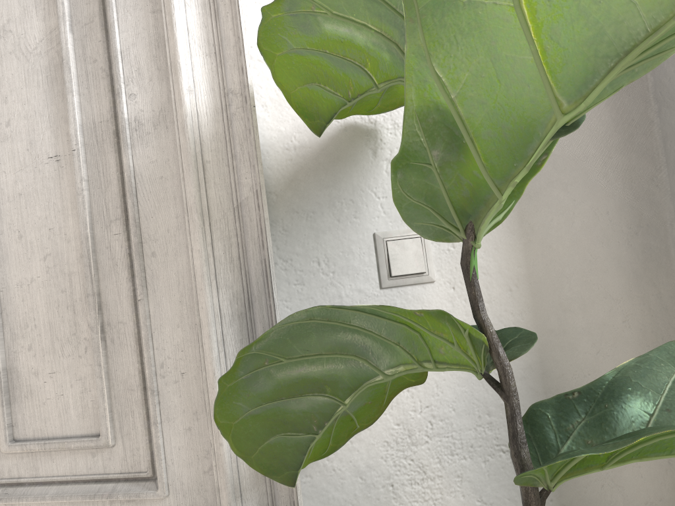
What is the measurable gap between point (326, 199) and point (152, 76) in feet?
0.99

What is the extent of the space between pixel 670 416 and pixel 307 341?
324 millimetres

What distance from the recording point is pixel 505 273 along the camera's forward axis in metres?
0.86

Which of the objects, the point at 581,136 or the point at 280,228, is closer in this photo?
the point at 280,228

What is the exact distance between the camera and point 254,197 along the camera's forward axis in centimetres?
78

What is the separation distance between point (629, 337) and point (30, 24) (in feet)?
3.39

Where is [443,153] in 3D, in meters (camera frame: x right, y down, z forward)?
(0.08, -0.08, 0.45)

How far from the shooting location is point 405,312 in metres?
0.51

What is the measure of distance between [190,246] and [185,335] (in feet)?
0.40

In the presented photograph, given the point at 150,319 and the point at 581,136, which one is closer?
the point at 150,319

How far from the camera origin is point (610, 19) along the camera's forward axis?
1.01 feet

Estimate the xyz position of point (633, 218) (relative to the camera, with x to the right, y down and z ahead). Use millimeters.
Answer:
(451, -60, 892)

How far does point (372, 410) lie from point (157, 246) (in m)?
0.37

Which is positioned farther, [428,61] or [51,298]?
[51,298]

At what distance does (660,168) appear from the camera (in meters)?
0.90

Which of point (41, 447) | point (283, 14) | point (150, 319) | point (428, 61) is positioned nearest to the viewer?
point (428, 61)

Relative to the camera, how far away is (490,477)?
0.83 meters

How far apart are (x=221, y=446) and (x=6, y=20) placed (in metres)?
0.74

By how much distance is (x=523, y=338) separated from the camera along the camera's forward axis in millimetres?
490

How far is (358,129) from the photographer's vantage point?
0.84 m

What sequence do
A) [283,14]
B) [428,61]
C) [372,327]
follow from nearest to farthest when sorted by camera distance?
[428,61]
[372,327]
[283,14]

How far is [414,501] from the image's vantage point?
2.67ft

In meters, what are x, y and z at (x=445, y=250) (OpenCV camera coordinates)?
(0.16, -0.01, 0.85)
